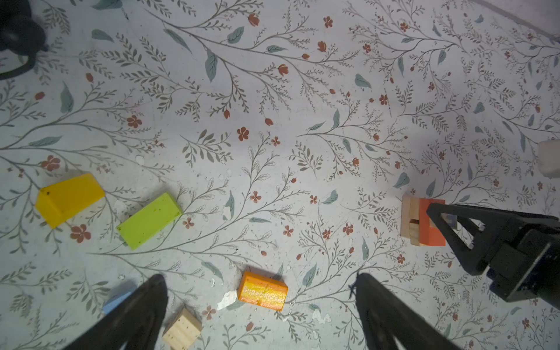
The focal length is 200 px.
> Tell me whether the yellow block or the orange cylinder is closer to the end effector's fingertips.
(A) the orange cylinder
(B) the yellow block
A
